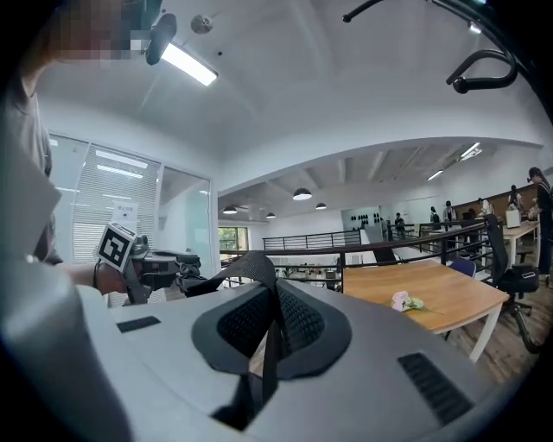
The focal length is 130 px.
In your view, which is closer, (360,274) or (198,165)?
(360,274)

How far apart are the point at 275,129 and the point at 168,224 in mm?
2404

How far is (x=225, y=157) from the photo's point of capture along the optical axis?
255.2 centimetres

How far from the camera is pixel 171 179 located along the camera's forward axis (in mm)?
1833

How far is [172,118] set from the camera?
1674 millimetres

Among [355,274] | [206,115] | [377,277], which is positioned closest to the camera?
[377,277]

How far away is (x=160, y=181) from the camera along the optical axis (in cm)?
158.6

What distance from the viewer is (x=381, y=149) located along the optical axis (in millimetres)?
1309

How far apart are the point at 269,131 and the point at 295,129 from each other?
1.634 ft

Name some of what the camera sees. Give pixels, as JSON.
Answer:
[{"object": "glass wall", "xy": [186, 227]}, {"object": "white sheet", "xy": [125, 211]}]

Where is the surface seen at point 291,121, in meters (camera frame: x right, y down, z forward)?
(0.235, -1.599, 1.865)

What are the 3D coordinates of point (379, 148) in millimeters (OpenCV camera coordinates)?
(1296, -886, 1286)

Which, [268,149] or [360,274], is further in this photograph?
[268,149]

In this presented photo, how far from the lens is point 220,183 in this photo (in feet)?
8.160

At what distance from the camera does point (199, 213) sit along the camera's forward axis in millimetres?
2238

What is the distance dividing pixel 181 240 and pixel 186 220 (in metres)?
0.359

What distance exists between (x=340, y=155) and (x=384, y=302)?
1.650 m

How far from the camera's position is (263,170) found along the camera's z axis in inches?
79.21
